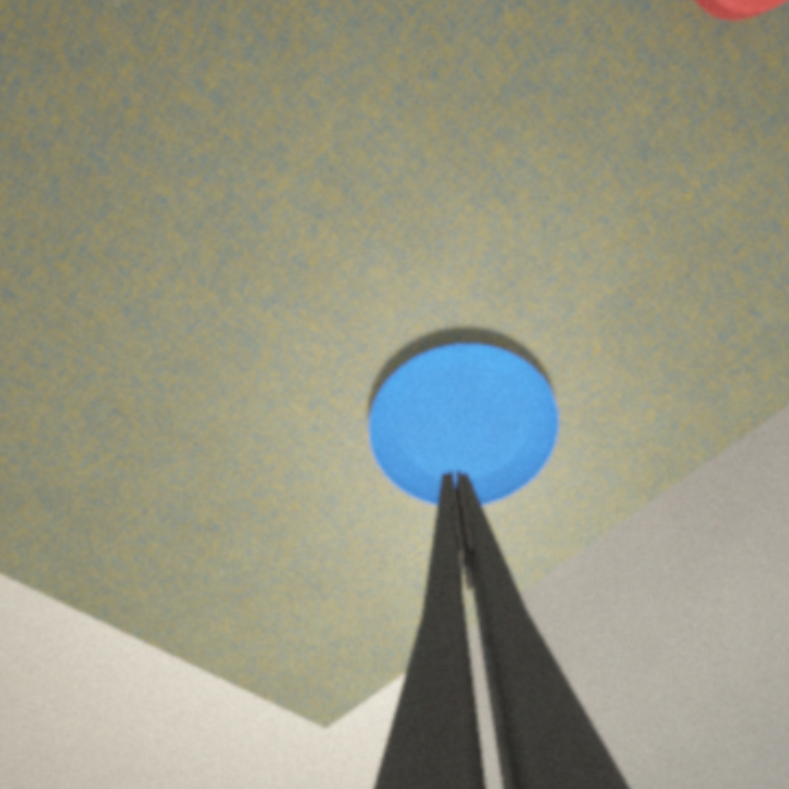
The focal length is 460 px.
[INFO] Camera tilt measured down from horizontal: 63 degrees
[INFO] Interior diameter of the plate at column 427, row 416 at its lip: 18 centimeters
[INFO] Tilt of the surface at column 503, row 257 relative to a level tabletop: 0 degrees
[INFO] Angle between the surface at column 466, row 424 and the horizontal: 0 degrees
